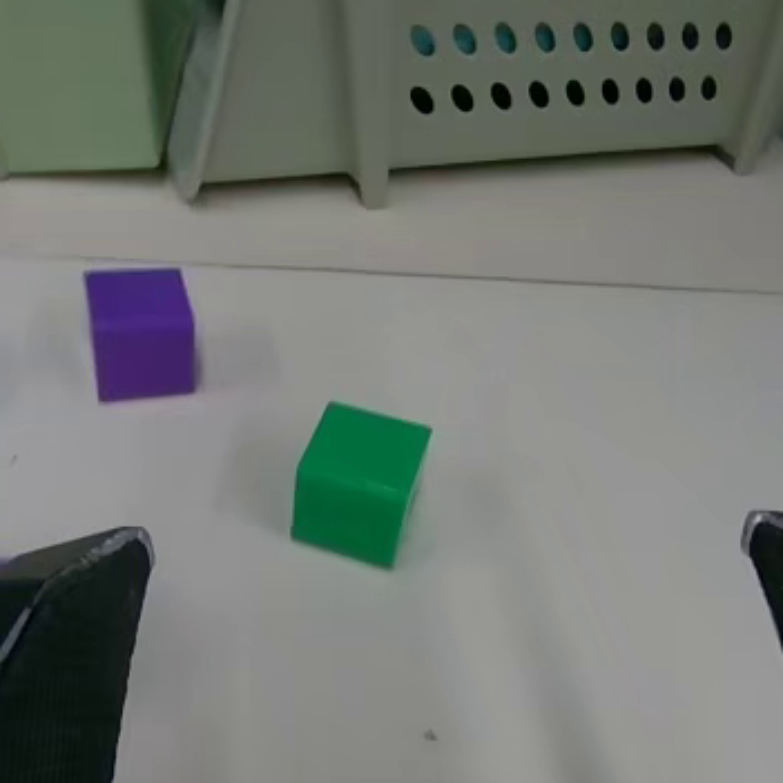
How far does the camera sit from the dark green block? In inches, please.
8.2 inches
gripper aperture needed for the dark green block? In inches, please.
1.1 inches
